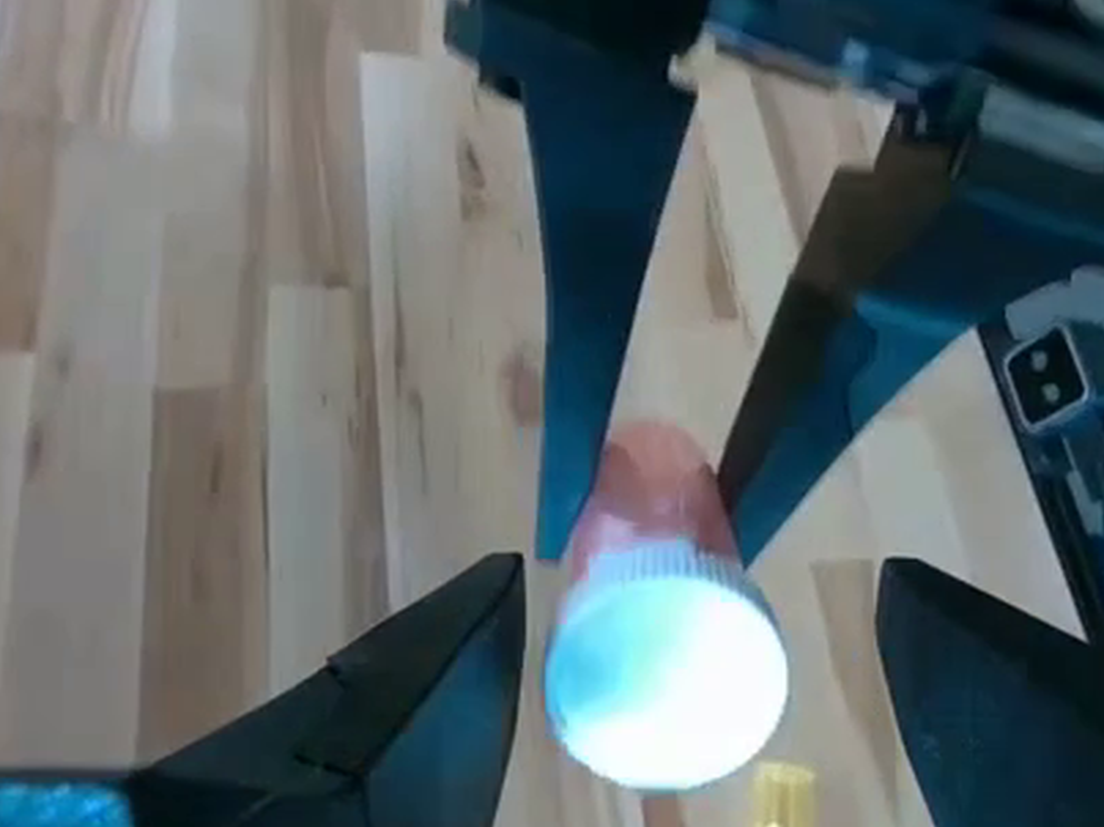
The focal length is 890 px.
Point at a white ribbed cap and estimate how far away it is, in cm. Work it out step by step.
Location: (667, 653)
Endpoints: (667, 543), (667, 787)
Size in the image = 787 - 543 = 244 px
Physical size: about 2.8 cm
Depth = focal length * physical size / size in the image = 890 * 2.8 / 244 = 10.2 cm
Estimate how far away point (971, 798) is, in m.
0.084
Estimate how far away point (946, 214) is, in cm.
11.7
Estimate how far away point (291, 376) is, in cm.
37.2
